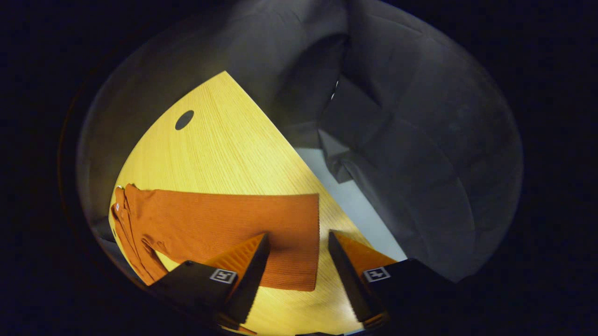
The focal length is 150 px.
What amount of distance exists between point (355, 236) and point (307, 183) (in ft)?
0.254

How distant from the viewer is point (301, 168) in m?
0.154

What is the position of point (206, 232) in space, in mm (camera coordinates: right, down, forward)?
(-115, 85, 144)

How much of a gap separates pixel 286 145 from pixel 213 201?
0.116 meters

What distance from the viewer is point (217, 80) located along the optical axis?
258 mm

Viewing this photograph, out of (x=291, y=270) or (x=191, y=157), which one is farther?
(x=191, y=157)

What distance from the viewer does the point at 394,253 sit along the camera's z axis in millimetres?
686

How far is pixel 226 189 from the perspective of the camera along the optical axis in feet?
0.524

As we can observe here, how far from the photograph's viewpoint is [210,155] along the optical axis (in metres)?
0.179

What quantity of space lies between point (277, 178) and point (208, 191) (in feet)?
0.311

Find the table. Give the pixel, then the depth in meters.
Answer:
[224, 140], 0.184 meters

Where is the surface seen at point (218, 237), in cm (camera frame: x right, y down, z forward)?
(-9.5, 8.7, 14.0)

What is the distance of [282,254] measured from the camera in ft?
0.419

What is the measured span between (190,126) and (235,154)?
14.6 cm

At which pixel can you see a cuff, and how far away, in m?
(303,242), 0.131 m

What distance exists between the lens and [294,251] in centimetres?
12.8

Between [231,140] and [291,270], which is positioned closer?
[291,270]

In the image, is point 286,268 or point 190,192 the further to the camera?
point 190,192

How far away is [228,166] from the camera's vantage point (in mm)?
169
